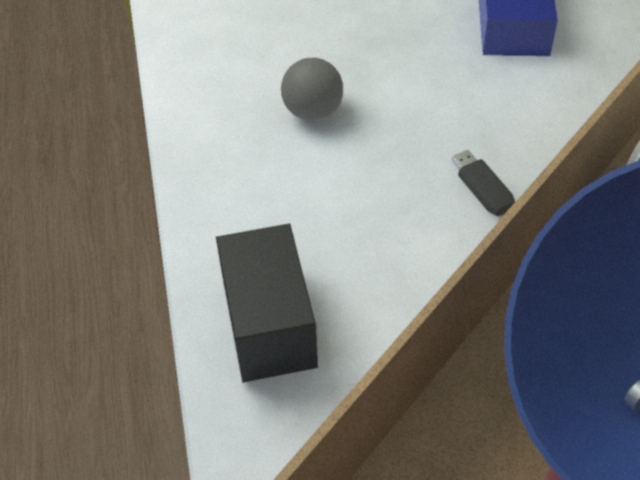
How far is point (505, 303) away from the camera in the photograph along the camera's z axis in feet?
1.80

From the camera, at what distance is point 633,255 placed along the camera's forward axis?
18.47 inches

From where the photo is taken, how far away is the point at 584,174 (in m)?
0.57

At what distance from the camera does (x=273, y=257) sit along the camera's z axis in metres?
0.52

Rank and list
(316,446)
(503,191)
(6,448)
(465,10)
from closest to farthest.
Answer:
(316,446), (503,191), (465,10), (6,448)

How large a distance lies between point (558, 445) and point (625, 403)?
0.161 feet

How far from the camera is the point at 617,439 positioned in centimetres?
45.6

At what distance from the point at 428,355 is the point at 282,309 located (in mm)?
76

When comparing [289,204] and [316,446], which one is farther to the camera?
[289,204]

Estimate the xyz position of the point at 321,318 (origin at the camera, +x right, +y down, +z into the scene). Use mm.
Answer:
(1, 43, 550)

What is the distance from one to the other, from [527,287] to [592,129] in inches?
5.04

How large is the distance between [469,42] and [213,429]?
33.1 cm

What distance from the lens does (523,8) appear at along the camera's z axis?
0.66 meters

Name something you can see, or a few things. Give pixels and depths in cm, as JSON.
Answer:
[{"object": "ball", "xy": [312, 89], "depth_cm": 61.4}, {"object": "box", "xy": [267, 302], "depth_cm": 50.5}]

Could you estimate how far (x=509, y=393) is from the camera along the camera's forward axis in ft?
1.69

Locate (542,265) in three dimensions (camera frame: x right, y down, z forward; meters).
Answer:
(0.100, 0.011, 0.454)

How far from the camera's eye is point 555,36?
0.69 m

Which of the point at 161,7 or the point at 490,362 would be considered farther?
the point at 161,7
